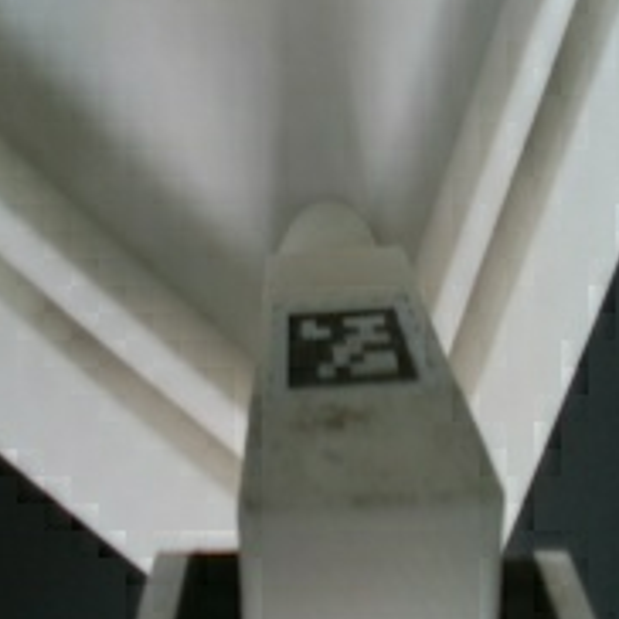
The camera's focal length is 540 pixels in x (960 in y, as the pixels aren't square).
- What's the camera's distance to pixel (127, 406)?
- Pixel (127, 406) sits about 0.13 m away.
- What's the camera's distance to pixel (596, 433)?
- Pixel (596, 433) sits about 0.17 m away.
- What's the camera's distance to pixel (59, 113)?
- Pixel (59, 113) sits about 0.15 m away.
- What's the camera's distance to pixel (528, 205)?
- Pixel (528, 205) sits about 0.13 m away.
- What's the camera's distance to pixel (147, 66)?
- Pixel (147, 66) sits about 0.15 m away.
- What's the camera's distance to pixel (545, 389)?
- Pixel (545, 389) sits about 0.13 m away.
